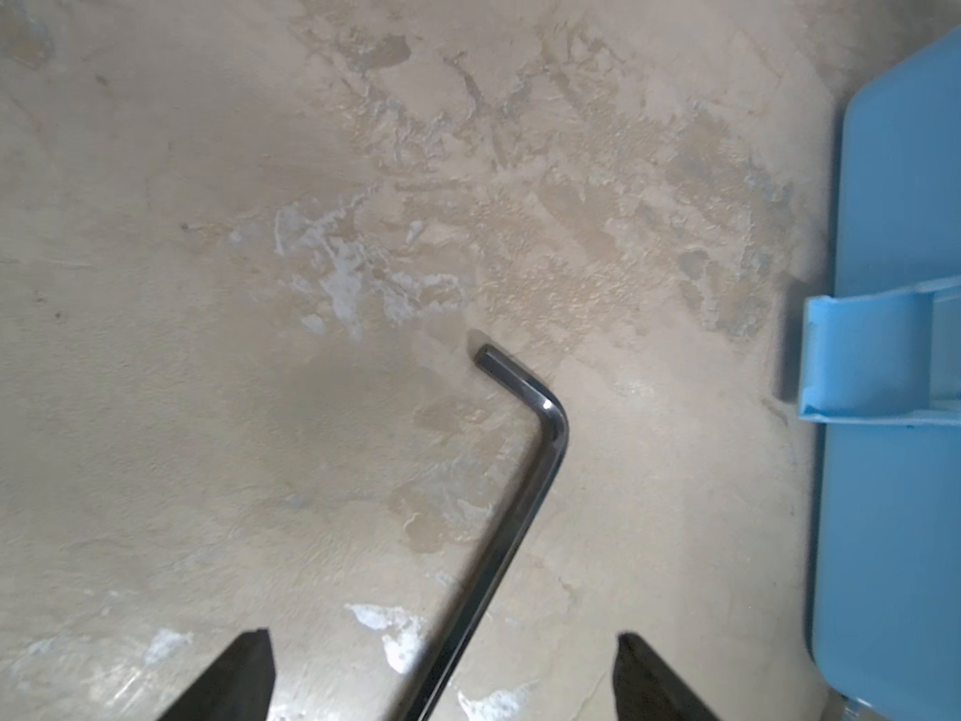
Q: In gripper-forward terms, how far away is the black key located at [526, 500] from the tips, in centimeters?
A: About 6.8 cm along the axis.
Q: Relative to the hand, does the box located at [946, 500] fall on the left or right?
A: For the box located at [946, 500], it's right.
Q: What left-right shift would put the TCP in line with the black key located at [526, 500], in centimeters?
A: 3.2 cm right, roughly.
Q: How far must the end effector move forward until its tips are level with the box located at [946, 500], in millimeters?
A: Around 60 mm to go.
